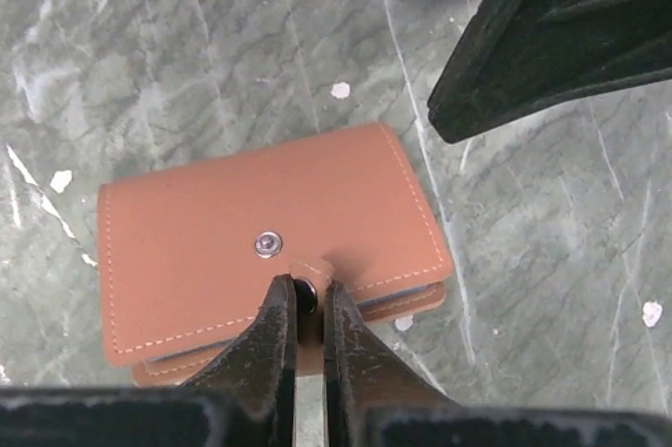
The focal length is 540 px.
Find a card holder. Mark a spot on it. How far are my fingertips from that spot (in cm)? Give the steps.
Where the fingertips would meet: at (325, 297), depth ≈ 14.9 cm
Card holder: at (320, 208), depth ≈ 17.2 cm
Ahead = object depth - fingertip depth = 17.2 - 14.9 = 2.3 cm
Right of the fingertips ≈ -0.1 cm
Down from the fingertips ≈ -2.5 cm
Total distance = sqrt(ahead^2 + right^2 + down^2) = sqrt(2.3^2 + (-0.1)^2 + (-2.5)^2) = 3.4 cm
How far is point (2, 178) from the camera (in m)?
0.199
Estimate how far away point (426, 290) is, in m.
0.170
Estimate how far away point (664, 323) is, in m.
0.225
